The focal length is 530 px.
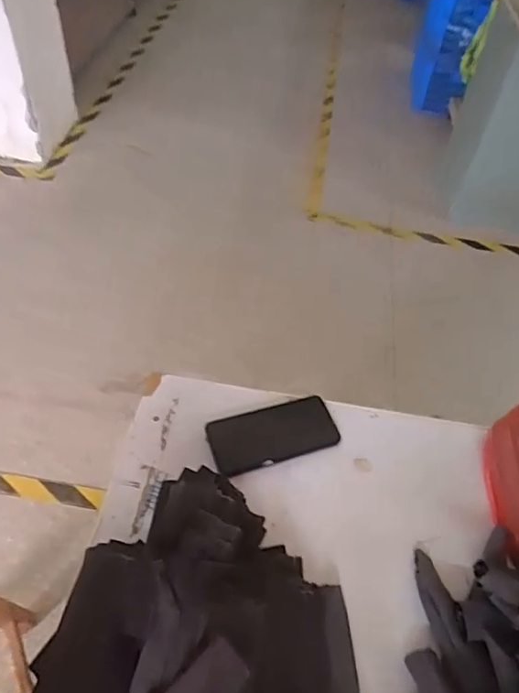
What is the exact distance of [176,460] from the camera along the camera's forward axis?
672 millimetres

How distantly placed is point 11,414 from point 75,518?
375mm

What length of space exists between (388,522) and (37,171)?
7.436 feet

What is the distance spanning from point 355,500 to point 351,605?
0.121 meters

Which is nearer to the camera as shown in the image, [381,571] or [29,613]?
[381,571]

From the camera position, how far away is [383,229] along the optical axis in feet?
7.734

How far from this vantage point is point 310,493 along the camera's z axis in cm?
65.5

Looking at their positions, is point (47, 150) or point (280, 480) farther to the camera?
point (47, 150)

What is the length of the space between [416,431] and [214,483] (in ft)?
0.961

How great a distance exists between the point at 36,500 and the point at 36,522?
0.059 m

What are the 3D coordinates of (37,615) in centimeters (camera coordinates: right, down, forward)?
(-49.8, 60.6, 122.9)

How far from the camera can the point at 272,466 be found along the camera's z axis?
665mm

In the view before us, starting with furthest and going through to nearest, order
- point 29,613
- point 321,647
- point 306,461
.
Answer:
point 29,613 → point 306,461 → point 321,647

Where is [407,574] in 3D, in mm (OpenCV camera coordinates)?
(167, 257, 603)

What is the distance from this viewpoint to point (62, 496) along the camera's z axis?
1440 mm

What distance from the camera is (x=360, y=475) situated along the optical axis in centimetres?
67.9

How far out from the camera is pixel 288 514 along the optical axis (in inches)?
25.13

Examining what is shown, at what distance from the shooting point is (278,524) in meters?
0.634

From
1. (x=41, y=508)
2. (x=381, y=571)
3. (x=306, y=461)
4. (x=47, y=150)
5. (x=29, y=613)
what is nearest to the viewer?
(x=381, y=571)

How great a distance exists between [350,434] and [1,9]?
2059 mm

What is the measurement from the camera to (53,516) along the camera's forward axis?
1408 millimetres

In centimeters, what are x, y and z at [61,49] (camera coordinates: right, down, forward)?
(-84.7, -127.2, 227.9)

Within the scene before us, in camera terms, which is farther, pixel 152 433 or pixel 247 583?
pixel 152 433
